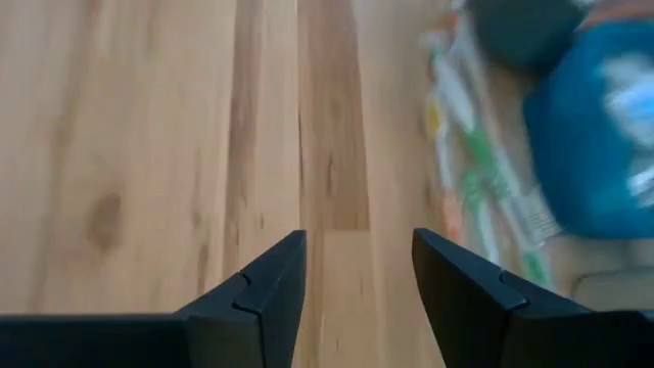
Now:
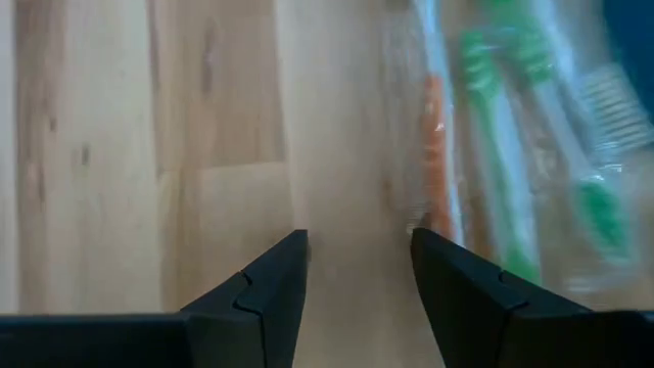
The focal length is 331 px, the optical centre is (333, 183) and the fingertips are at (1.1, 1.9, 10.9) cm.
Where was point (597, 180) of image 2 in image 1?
[532, 249]
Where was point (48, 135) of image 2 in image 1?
[242, 210]
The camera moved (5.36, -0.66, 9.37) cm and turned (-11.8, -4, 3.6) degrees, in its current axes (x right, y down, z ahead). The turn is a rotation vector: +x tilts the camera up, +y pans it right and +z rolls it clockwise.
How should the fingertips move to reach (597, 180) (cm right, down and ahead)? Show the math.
In image 1: (532, 249)
Lens distortion: small
Without the rotation = (532, 249) rotated by (11.8, 4, -3.6) degrees = (563, 168)
Parallax in x = 563 − 597 = -34 px
Pixels from centre = 563 − 333 = 230 px
Depth = (focal length × move right − pixels from centre × move ahead) / parallax = (331 × 5.36 − 230 × 9.37) / (-34) = (1774.16 − 2155.1) / (-34) = -380.94 / (-34) = 11.2 cm
Right of the camera = (x − centre x) × depth / focal length = (597 − 333) × 11.2 / 331 = 8.9 cm
Down from the camera = (y − centre y) × depth / focal length = (180 − 183) × 11.2 / 331 = -0.1 cm
From the fingertips = (right, down, depth) − fingertips = (8.9, -0.1, 11.2) − (1.1, 1.9, 10.9) = (7.8, -2.0, 0.3) cm
Between the fingers? no
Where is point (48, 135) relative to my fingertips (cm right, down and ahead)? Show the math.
In image 1: (242, 210)
Lens distortion: small
Without the rotation = (242, 210) rotated by (11.8, 4, -3.6) degrees = (266, 147)
Parallax in x = 266 − 48 = 218 px
Pixels from centre = 266 − 333 = -67 px
Depth = (focal length × move right − pixels from centre × move ahead) / parallax = (331 × 5.36 − (-67) × 9.37) / 218 = (1774.16 − (-627.79)) / 218 = 2401.95 / 218 = 11.0 cm
Right of the camera = (x − centre x) × depth / focal length = (48 − 333) × 11.0 / 331 = -9.5 cm
Down from the camera = (y − centre y) × depth / focal length = (135 − 183) × 11.0 / 331 = -1.6 cm
From the fingertips = (right, down, depth) − fingertips = (-9.5, -1.6, 11.0) − (1.1, 1.9, 10.9) = (-10.6, -3.5, 0.1) cm
Between the fingers? no
